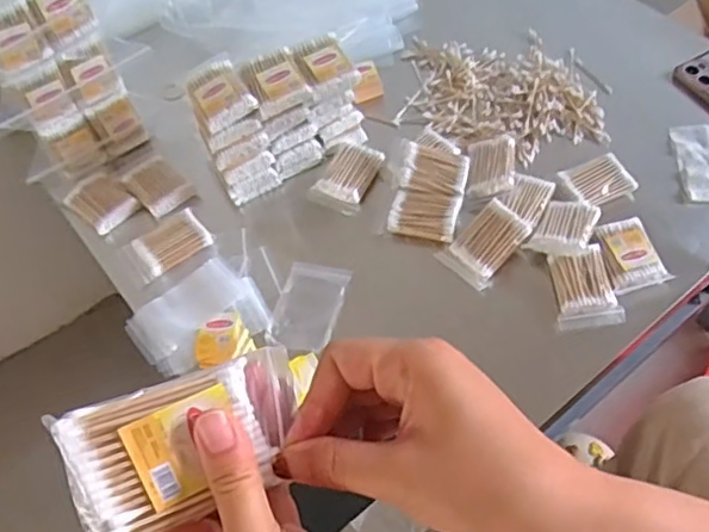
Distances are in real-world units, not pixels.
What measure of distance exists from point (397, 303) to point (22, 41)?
0.451 meters

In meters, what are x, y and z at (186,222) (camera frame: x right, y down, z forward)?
(-0.181, -0.047, 0.766)

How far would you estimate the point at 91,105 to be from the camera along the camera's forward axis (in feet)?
2.617

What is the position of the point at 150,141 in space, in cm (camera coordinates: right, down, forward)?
(-24.8, -15.2, 86.7)

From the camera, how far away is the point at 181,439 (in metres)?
0.286

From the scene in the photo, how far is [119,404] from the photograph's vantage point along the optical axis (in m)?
0.281

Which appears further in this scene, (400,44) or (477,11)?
(477,11)

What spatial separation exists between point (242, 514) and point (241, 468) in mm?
18

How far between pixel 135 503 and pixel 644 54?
0.833 m

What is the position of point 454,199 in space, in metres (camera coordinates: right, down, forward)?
(0.108, -0.071, 0.742)

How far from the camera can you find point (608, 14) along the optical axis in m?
0.910

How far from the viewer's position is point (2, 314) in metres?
1.222

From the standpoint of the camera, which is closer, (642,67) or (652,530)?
(652,530)

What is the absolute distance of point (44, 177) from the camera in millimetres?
822

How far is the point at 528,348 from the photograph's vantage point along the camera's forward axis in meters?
0.666

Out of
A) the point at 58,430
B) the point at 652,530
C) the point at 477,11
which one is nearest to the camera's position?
the point at 652,530

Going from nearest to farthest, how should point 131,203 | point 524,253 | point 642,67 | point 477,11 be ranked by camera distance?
point 524,253, point 131,203, point 642,67, point 477,11

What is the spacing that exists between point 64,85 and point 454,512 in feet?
2.220

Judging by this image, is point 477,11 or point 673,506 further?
point 477,11

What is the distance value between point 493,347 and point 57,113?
531 mm

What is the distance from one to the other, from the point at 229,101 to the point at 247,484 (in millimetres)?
514

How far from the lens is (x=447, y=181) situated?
75.0cm

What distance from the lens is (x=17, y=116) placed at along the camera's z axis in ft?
2.472
